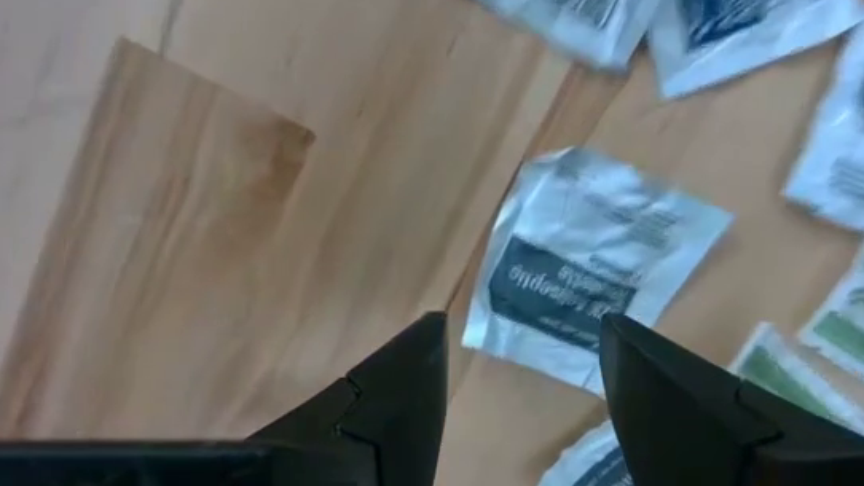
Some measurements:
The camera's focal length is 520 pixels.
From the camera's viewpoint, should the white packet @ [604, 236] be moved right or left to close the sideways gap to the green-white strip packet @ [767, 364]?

right

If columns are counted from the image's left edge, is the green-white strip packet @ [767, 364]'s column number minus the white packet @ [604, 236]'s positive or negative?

positive

